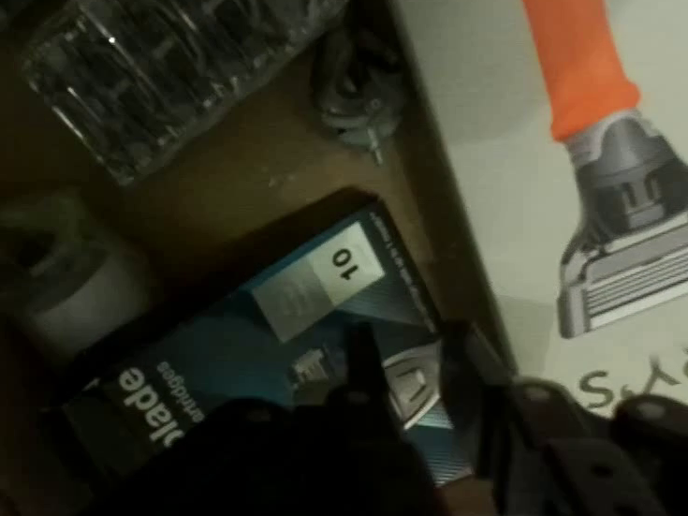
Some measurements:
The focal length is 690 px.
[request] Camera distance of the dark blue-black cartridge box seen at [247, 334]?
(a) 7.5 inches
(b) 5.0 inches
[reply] a
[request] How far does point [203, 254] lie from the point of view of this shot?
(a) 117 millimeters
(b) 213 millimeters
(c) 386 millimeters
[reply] b
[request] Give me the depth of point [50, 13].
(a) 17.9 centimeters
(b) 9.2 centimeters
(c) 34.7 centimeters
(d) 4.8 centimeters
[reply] a
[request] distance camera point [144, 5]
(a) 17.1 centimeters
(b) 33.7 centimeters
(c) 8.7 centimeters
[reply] a
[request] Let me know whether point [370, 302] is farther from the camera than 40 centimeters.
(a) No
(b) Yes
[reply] a
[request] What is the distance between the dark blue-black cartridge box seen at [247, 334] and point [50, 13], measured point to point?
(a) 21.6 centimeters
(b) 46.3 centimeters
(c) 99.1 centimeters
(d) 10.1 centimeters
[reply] d
